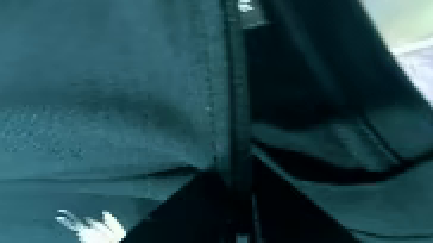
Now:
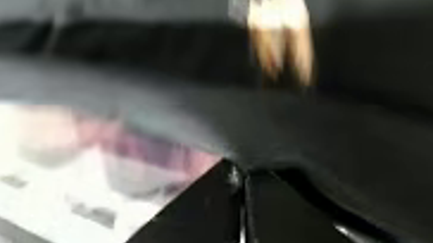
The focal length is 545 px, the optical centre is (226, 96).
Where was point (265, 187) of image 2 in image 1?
on the gripper
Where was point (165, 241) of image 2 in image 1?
on the gripper
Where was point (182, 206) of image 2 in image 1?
on the gripper
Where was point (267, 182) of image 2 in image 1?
on the gripper
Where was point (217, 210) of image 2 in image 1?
on the gripper
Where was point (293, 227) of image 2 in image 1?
on the gripper
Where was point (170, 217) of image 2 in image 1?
on the gripper
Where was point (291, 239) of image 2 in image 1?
on the gripper
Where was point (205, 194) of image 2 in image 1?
on the gripper
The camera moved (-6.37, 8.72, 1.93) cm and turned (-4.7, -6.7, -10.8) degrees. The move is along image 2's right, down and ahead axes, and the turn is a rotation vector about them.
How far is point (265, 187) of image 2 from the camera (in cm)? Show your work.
In image 1: it moves with the camera, so can't triangulate
Depth ≈ 16.7 cm
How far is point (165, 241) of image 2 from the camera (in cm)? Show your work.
In image 1: it moves with the camera, so can't triangulate
Depth ≈ 13.2 cm
